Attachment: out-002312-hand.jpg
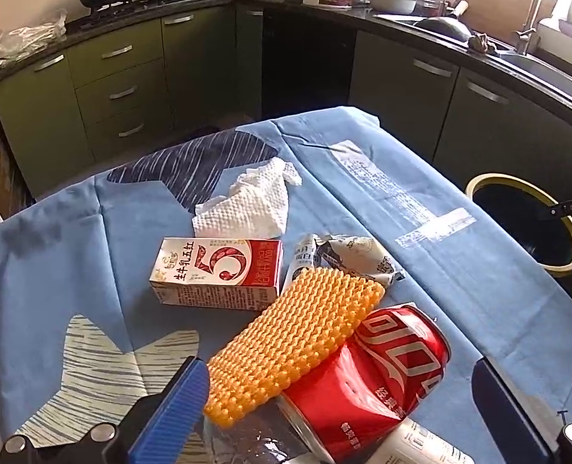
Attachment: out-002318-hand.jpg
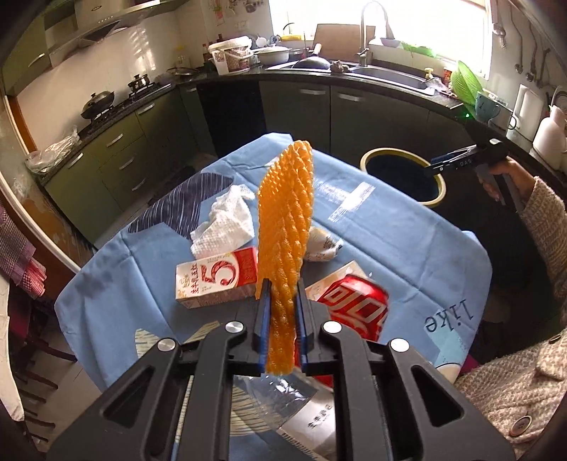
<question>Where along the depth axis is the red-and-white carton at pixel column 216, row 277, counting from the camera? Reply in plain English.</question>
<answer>It's about 0.256 m away.</answer>
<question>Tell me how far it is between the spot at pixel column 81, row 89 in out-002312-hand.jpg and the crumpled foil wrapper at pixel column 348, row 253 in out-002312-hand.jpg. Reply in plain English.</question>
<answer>It comes to 1.660 m.</answer>
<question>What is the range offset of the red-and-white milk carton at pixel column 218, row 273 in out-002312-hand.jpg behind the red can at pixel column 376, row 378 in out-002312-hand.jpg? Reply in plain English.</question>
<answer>Something like 0.091 m.</answer>
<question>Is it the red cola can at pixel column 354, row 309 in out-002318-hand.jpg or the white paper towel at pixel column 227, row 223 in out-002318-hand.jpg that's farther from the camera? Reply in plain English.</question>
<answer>The farther one is the white paper towel.</answer>
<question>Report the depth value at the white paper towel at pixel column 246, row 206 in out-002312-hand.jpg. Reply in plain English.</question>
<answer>That's 0.344 m.</answer>
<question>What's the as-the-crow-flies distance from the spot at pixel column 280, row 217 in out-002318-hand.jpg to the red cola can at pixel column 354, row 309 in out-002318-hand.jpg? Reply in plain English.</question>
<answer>I'd say 0.121 m.</answer>
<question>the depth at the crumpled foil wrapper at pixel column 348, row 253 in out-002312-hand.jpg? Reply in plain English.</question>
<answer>I'd estimate 0.296 m.</answer>
